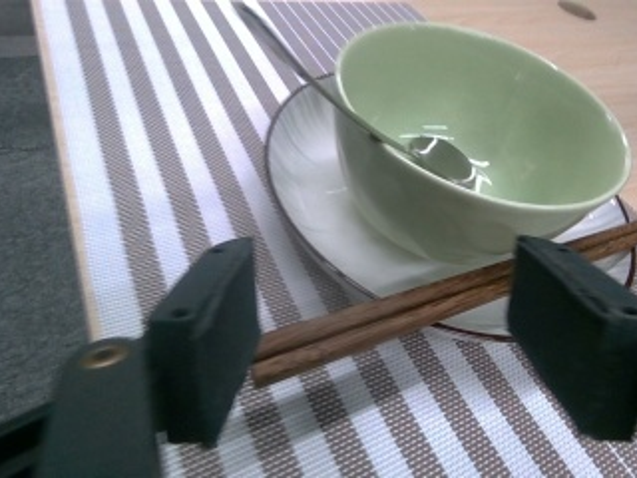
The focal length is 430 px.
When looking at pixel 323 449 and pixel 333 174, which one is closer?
pixel 323 449

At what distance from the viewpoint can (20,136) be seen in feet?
3.600

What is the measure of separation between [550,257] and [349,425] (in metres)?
0.100

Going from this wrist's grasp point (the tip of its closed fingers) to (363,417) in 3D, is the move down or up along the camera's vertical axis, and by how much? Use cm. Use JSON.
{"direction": "down", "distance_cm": 5.8}

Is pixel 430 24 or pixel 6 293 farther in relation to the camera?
pixel 6 293

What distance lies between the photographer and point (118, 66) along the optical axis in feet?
0.872

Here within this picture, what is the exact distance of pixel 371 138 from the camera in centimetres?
14.1

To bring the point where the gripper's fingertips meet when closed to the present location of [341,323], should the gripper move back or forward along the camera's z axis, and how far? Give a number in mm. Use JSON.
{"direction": "forward", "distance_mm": 21}

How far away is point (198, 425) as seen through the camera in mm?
71

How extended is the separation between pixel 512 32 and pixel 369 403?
40.4 cm

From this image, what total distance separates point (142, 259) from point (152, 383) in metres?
0.128

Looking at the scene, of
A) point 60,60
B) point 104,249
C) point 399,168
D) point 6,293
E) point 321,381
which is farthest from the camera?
point 6,293

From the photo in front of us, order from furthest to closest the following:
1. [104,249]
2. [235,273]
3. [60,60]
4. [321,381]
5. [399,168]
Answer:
[60,60]
[104,249]
[321,381]
[399,168]
[235,273]

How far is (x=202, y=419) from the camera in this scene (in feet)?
0.233

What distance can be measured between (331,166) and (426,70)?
0.069 m

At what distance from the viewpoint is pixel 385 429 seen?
15.5cm

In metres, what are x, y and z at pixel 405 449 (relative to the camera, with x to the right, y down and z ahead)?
(0.031, 0.075, 0.152)

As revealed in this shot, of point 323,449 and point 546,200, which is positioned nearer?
point 323,449

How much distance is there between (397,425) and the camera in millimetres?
157

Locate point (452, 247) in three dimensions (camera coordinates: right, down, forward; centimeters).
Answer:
(5.1, 0.3, 16.1)

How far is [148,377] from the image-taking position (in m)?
0.064

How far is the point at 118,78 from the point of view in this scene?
0.258m

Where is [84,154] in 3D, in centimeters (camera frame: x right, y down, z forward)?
(-11.4, -4.1, 21.6)

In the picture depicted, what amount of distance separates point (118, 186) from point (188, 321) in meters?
0.161

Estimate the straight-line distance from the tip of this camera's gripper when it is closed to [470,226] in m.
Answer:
0.049

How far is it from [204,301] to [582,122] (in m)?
0.192

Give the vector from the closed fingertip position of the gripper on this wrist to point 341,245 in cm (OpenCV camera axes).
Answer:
(-0.5, -0.4, 9.0)
